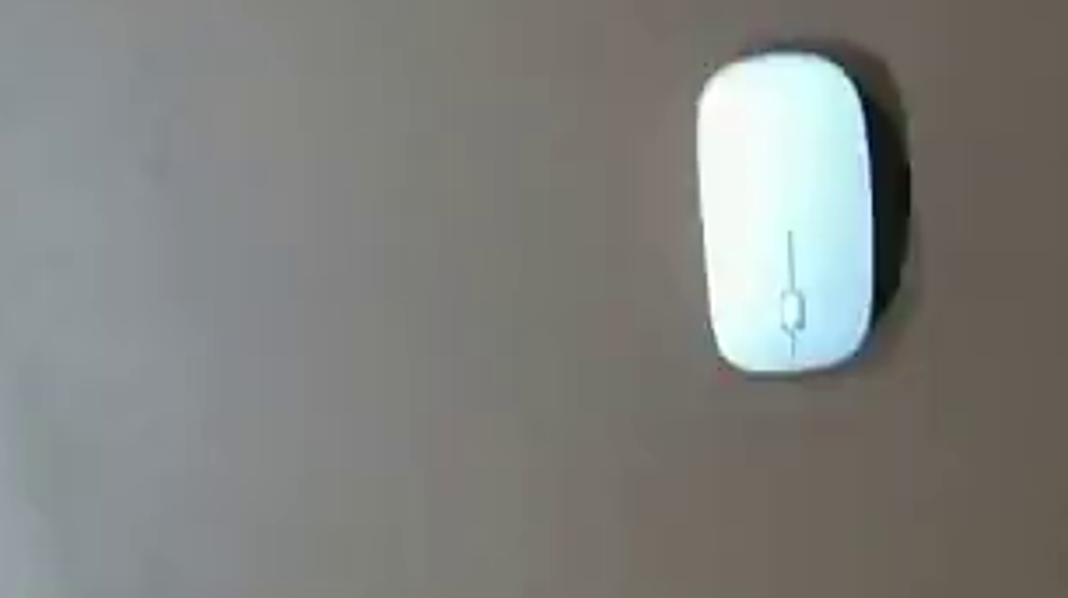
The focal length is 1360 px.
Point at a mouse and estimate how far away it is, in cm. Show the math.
Location: (782, 152)
Endpoints: (779, 50), (798, 371)
Apparent size = sqrt((798 - 779)^2 + (371 - 50)^2) = 322 px
Actual size: about 11.3 cm
Depth = focal length * actual size / apparent size = 1360 * 11.3 / 322 = 47.7 cm
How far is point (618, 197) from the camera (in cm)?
48.8
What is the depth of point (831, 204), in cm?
46.7
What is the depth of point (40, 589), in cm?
53.1
